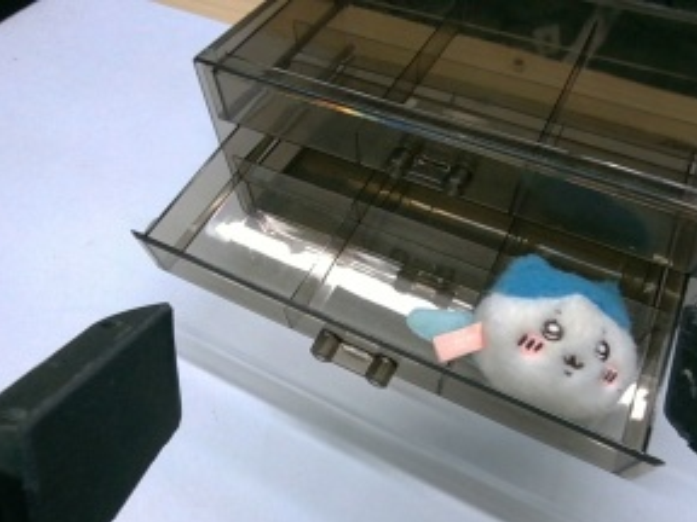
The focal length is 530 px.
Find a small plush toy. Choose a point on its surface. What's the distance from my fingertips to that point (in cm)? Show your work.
Where the fingertips would meet: pixel (415, 320), depth ~ 11.2 cm
Small plush toy: pixel (543, 334), depth ~ 18.7 cm
Forward = object depth - fingertip depth = 18.7 - 11.2 = 7.5 cm
Right of the fingertips ~ 5.1 cm
Down from the fingertips ~ 1.0 cm
Straight-line distance = sqrt(forward**2 + right**2 + down**2) = sqrt(7.5**2 + 5.1**2 + 1.0**2) = 9.1 cm
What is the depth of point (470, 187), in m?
0.214
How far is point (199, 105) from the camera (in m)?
0.381
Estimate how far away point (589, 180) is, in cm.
18.5
